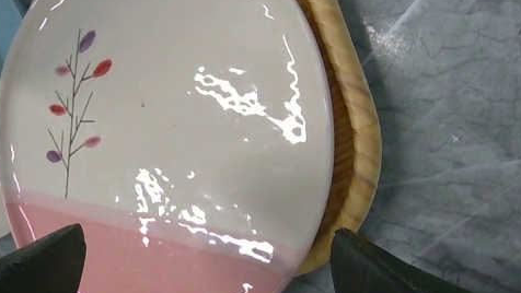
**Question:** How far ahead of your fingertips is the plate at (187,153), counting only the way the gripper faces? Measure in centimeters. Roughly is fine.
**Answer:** 6cm

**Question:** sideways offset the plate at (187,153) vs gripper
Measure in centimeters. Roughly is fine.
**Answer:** left 1cm

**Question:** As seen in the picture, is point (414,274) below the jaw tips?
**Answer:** yes

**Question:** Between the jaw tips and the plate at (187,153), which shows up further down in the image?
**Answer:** the jaw tips

